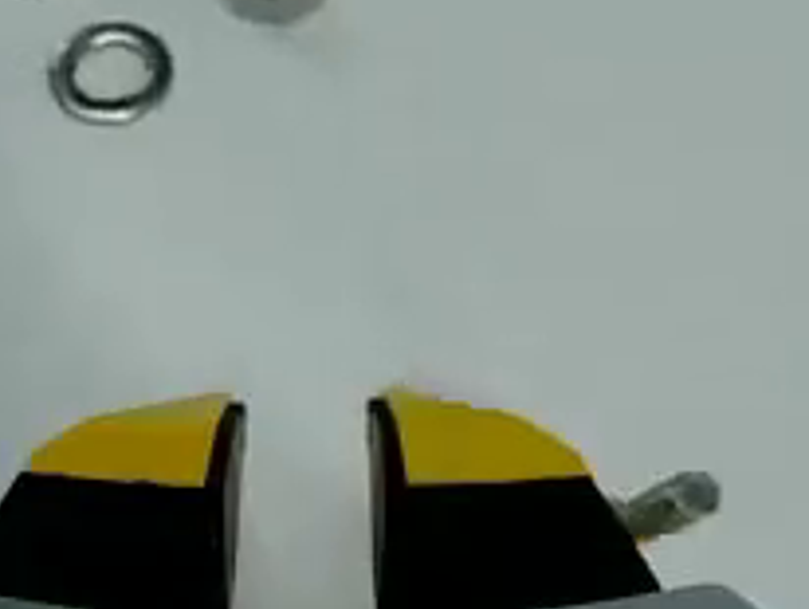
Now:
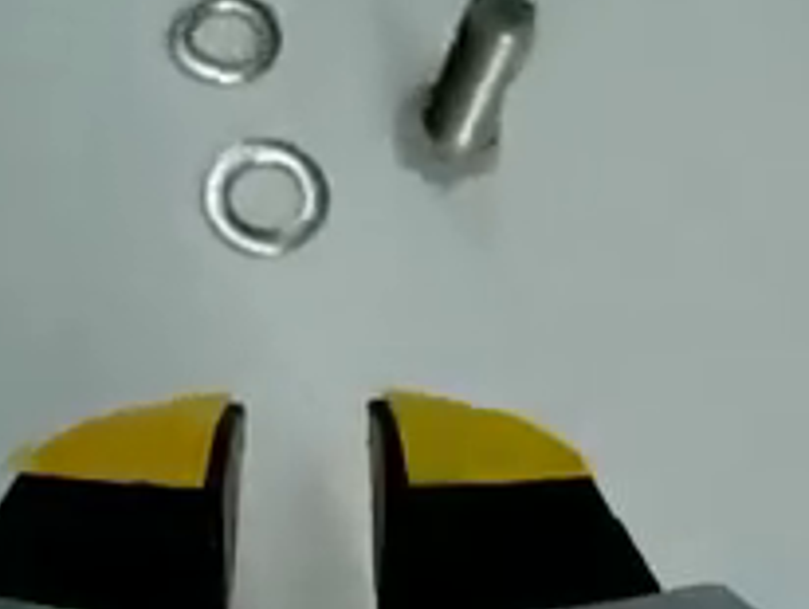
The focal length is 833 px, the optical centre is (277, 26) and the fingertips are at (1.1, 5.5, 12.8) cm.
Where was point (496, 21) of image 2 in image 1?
out of view
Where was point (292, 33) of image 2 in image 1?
out of view
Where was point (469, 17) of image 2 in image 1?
out of view
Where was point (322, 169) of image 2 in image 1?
[158, 37]
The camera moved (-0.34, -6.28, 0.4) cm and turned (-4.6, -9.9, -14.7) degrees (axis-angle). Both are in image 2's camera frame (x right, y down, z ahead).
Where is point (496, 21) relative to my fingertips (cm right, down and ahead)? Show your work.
Same point in image 1: out of view, so can't triangulate
Estimated depth ~ 19.7 cm
Right of the camera = (x - centre x) * depth / focal length = (496 - 277) * 19.7 / 833 = 5.2 cm
Down from the camera = (y - centre y) * depth / focal length = (21 - 26) * 19.7 / 833 = -0.1 cm
Offset = (right, down, depth) - fingertips = (5.2, -0.1, 19.7) - (1.1, 5.5, 12.8) = (4.1, -5.6, 6.9) cm
Between the fingers? no
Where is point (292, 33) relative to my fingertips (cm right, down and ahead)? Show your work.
Same point in image 1: out of view, so can't triangulate
Estimated depth ~ 27.6 cm
Right of the camera = (x - centre x) * depth / focal length = (292 - 277) * 27.6 / 833 = 0.5 cm
Down from the camera = (y - centre y) * depth / focal length = (33 - 26) * 27.6 / 833 = 0.2 cm
Offset = (right, down, depth) - fingertips = (0.5, 0.2, 27.6) - (1.1, 5.5, 12.8) = (-0.6, -5.3, 14.8) cm
Between the fingers? no
